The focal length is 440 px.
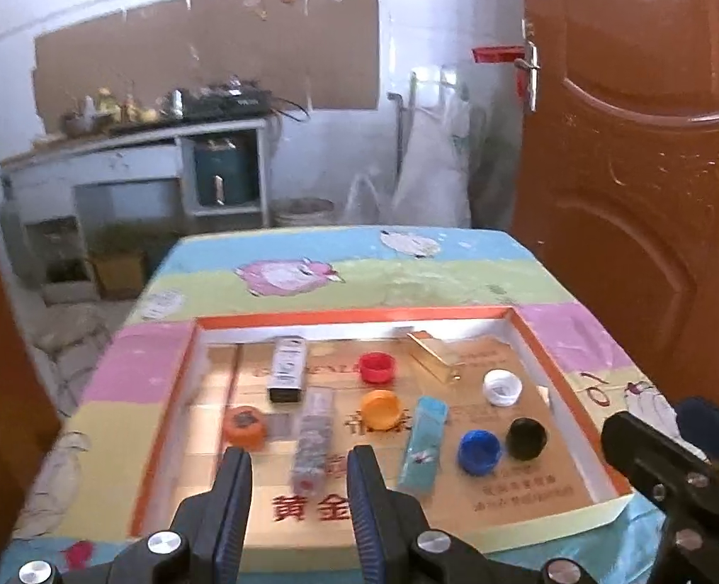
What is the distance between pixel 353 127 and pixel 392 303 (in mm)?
1757

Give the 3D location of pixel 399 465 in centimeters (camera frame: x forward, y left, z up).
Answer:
(26.6, -2.8, -11.2)

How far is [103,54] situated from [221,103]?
0.95 meters

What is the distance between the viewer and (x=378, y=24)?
1.85 m

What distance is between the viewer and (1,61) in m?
1.55

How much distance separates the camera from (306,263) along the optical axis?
1.851 ft

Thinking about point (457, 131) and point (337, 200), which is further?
point (337, 200)

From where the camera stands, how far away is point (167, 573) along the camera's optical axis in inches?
2.43

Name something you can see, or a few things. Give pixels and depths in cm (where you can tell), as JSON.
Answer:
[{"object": "teal box", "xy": [421, 444], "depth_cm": 27.0}, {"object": "clear tube", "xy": [312, 448]}, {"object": "gold box", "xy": [436, 352], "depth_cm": 35.5}, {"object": "orange lid", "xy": [244, 427], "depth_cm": 27.7}, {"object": "silver-black box", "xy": [287, 370], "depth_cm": 33.4}, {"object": "shallow orange-rimmed box tray", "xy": [166, 419], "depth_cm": 26.7}]

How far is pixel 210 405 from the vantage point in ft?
1.02

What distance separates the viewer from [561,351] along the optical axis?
40.5cm

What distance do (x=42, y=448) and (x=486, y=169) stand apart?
1700 mm

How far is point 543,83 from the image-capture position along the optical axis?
909 millimetres

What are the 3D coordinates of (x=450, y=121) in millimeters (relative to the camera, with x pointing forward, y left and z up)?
(1410, -324, 593)

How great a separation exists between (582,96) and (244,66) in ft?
5.35

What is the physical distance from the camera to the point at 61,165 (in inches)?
57.31

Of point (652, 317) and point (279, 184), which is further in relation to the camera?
point (279, 184)
